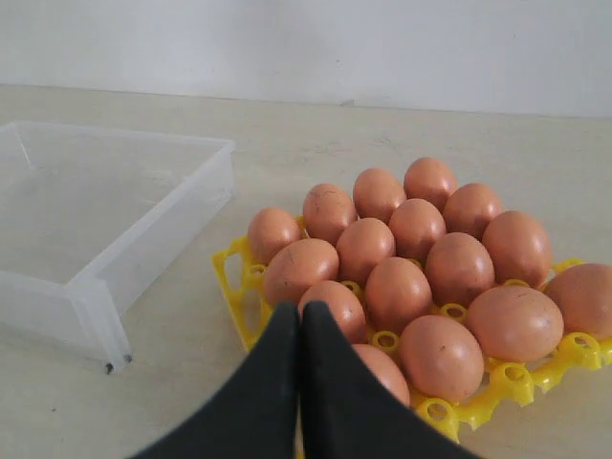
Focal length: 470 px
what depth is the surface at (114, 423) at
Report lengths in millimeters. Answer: 296 millimeters.
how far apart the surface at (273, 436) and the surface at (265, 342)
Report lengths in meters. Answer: 0.030 meters.
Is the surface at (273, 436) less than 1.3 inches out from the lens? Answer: No.
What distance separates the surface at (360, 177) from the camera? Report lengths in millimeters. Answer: 395 millimeters.
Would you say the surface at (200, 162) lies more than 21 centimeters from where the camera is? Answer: Yes.
